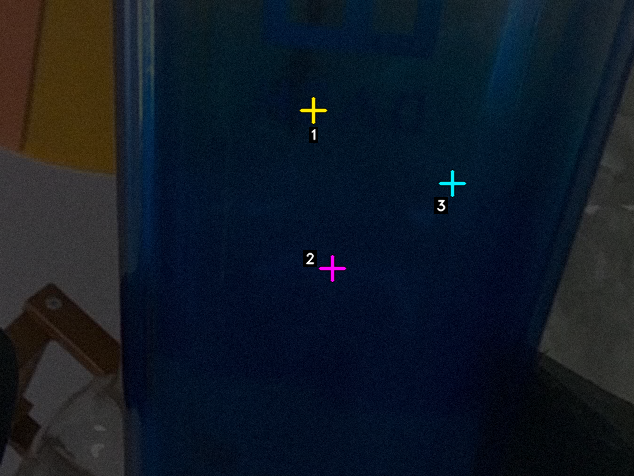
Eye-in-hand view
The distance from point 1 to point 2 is 2 cm.
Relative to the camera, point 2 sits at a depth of 10 cm.
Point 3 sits 10 cm from the camera.
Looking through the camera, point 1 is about 9 cm away.
